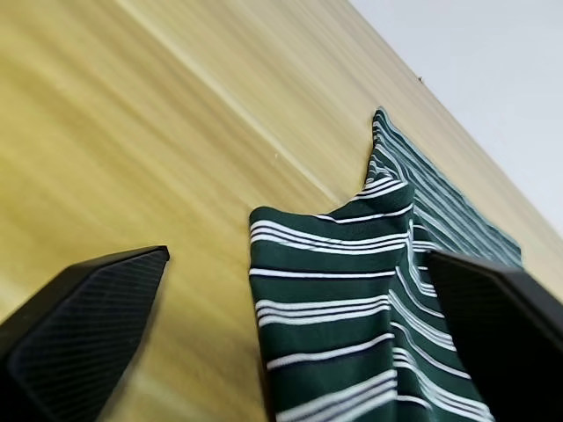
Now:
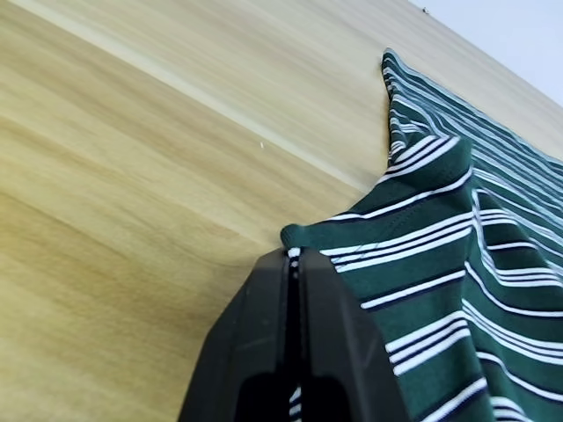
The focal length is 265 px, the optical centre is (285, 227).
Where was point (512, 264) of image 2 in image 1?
[431, 281]
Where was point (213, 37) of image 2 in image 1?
[252, 67]
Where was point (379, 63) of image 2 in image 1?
[371, 116]
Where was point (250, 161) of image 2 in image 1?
[266, 164]
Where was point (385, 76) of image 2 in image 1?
[374, 128]
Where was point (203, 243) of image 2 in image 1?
[231, 209]
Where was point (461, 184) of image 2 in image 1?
[402, 213]
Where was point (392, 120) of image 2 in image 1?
[371, 163]
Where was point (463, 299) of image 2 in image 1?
[389, 289]
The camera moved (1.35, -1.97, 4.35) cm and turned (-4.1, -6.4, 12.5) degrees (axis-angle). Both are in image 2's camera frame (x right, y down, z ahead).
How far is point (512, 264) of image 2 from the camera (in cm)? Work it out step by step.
Match in image 1: (431, 281)
Lens distortion: small
Without the rotation = (431, 281) rotated by (4.1, 6.4, -12.5) degrees = (478, 227)
Shift in y = 227 − 264 = -37 px
Pixels from centre = 227 − 227 = 0 px
Depth = (focal length × move down − pixels from centre × move ahead) ÷ shift = (265 × (-1.97) − 0 × 4.35) ÷ (-37) = (-522.05 − 0) ÷ (-37) = -522.05 ÷ (-37) = 14.1 cm
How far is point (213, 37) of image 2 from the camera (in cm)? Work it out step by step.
Match in image 1: (252, 67)
Lens distortion: small
Without the rotation = (252, 67) rotated by (4.1, 6.4, -12.5) degrees = (244, 51)
Shift in x = 244 − 213 = 31 px
Pixels from centre = 244 − 285 = -41 px
Depth = (focal length × move right − pixels from centre × move ahead) ÷ shift = (265 × 1.35 − (-41) × 4.35) ÷ 31 = (357.75 − (-178.35)) ÷ 31 = 536.1 ÷ 31 = 17.3 cm
